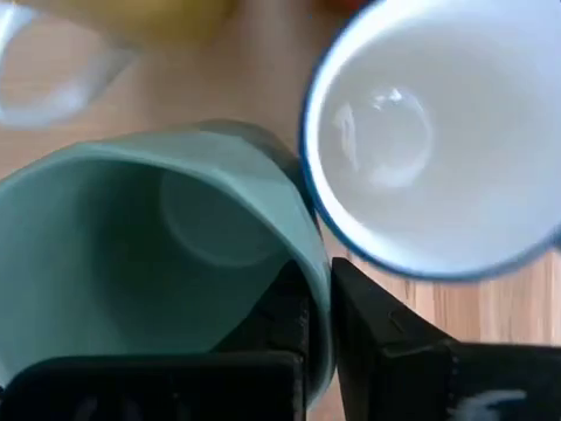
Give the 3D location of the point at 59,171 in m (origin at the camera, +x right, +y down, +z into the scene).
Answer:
(-0.057, -0.010, 0.097)

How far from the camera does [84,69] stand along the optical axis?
0.661 feet

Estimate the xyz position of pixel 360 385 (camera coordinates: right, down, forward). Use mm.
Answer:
(17, 36, 78)

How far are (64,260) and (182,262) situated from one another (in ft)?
0.176

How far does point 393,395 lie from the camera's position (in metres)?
0.062

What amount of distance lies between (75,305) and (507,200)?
0.137 meters

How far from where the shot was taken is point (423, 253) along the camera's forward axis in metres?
0.106

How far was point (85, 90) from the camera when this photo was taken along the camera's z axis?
203 mm

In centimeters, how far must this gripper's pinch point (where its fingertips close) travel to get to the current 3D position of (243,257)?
6.7

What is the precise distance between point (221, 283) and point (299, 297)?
92 mm

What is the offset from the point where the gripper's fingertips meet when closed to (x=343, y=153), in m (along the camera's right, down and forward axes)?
(0.017, -0.044, 0.060)

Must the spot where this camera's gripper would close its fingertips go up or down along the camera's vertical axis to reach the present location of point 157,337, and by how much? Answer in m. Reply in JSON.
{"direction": "down", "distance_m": 0.028}

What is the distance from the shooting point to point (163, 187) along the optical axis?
163mm

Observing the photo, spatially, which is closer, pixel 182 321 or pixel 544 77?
pixel 544 77

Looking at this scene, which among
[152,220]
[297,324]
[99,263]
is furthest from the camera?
[152,220]

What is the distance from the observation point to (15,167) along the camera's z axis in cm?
21.3

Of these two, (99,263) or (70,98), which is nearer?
(99,263)

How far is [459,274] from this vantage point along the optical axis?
103 millimetres

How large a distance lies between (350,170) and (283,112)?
0.198 ft

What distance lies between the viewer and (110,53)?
0.654ft

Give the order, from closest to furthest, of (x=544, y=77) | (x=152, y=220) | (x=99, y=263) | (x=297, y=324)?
1. (x=297, y=324)
2. (x=544, y=77)
3. (x=99, y=263)
4. (x=152, y=220)

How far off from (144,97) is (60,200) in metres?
0.111

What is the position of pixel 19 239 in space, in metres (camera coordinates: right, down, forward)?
(-0.071, 0.008, 0.102)

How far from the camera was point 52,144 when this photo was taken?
0.209m

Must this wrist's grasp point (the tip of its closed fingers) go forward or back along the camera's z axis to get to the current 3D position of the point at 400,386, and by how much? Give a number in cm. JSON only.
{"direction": "back", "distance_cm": 5.0}

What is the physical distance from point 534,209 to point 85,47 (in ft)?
0.709
